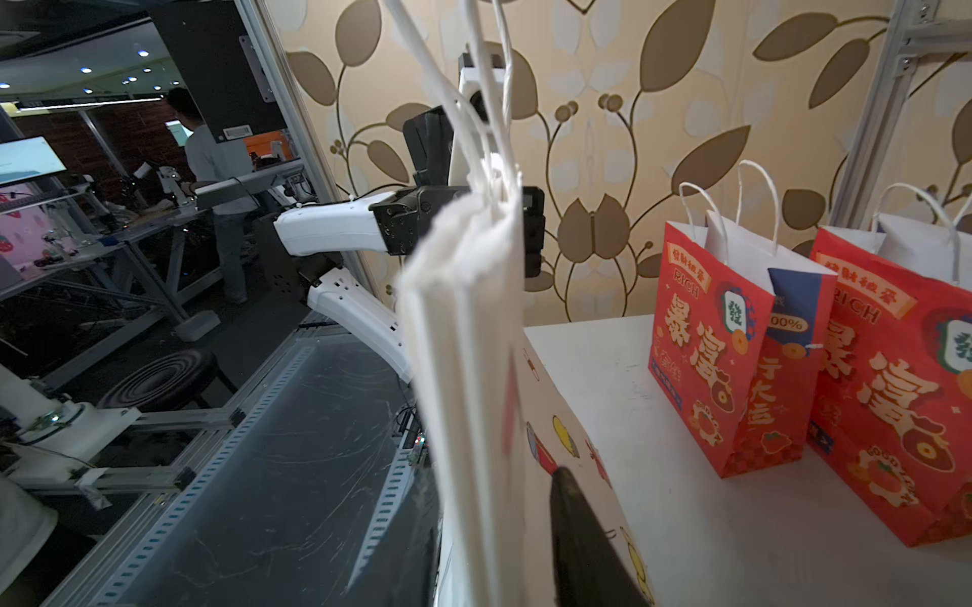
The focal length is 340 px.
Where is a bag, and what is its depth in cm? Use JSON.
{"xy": [744, 302], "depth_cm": 35.8}
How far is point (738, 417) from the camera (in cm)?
39.9
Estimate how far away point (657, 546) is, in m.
0.402
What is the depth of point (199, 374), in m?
1.206
